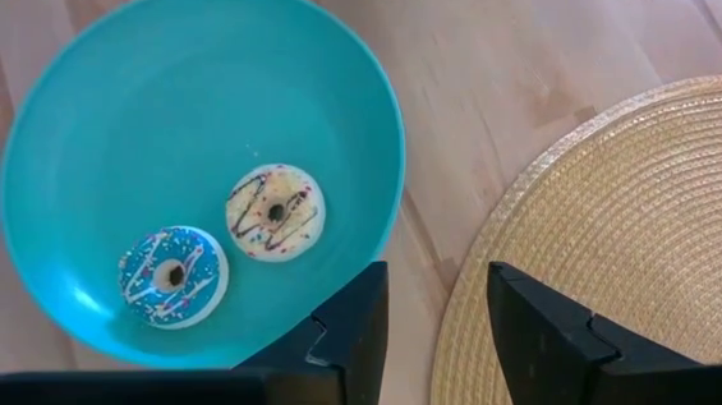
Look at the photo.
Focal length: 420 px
<question>Rotating the picture 90 degrees counterclockwise, which would sit farther left, the blue donut @ (173, 276) or the cream donut @ (275, 212)?</question>
<answer>the cream donut</answer>
<question>With x growing to the right, is centre_x minus the blue donut @ (173, 276)'s x less than zero?</question>
<answer>no</answer>
<question>As seen from the camera, a string stretched from the blue donut @ (173, 276) to the gripper would run in which direction, right or left?</question>
<answer>right</answer>
